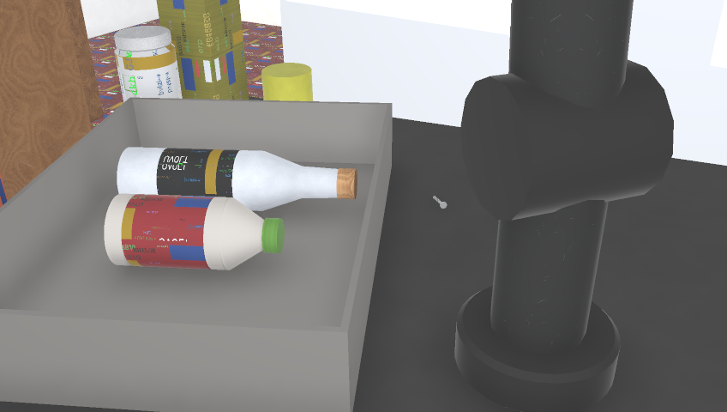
- how far is the bottle at (230, 176) from pixel (495, 93) in real life
(Unit: metres) Leave out the unit.
= 0.342
- how far is pixel (15, 319) from pixel (690, 192) in real life
(Unit: metres) Leave out the unit.
= 0.640
- how far is pixel (383, 110) from pixel (140, 96) in real life
(Unit: metres) Leave out the unit.
= 0.281
- how far is pixel (401, 109) from pixel (452, 324) in real life
(Unit: metres) Leave out the unit.
= 0.689
- Does the gap between the lens and the bottle at (230, 176) exceed 0.29 m? Reply YES or NO.
= YES.
